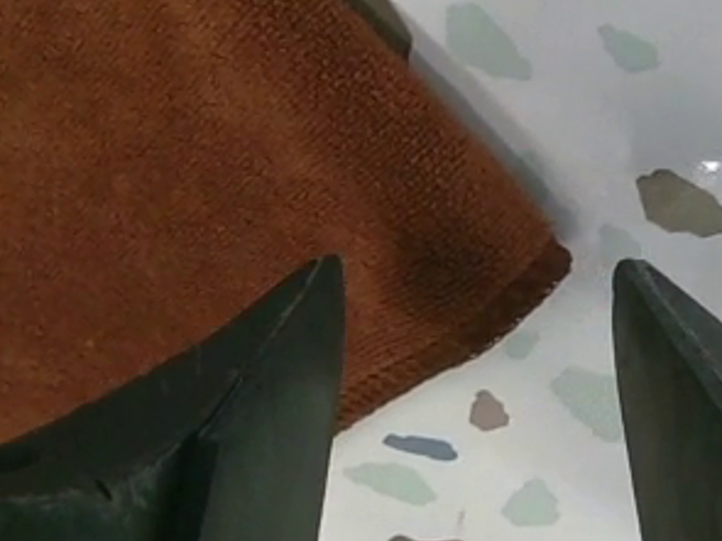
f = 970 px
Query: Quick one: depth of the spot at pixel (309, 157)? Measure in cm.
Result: 17.4
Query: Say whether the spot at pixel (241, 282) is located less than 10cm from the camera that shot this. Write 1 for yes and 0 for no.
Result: 0
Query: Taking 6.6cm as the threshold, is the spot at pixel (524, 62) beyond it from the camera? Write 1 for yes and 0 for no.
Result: 1
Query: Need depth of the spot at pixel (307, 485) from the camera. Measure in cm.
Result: 12.2
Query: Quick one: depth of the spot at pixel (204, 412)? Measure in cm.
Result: 9.0
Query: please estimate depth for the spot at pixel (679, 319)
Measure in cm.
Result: 11.0
